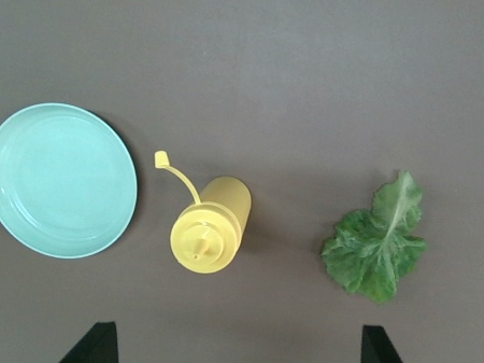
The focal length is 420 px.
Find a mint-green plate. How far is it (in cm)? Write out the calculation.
Pixel: (58, 168)
Endpoints: (60, 103), (60, 256)
Size in pixels = 256 - 103 = 153 px
True size ≈ 19.7 cm
Depth = focal length × true size / size in pixels = 420 × 19.7 / 153 = 54.1 cm
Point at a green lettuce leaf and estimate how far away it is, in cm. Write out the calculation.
Pixel: (371, 251)
Endpoints: (341, 284), (419, 206)
Size in pixels = √((419 - 341)² + (284 - 206)²) = 110 px
True size ≈ 13.9 cm
Depth = focal length × true size / size in pixels = 420 × 13.9 / 110 = 53.1 cm
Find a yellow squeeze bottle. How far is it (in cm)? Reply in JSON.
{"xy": [207, 233], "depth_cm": 36.6}
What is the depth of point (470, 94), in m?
0.493
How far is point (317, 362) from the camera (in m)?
0.571
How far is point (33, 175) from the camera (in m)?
0.537
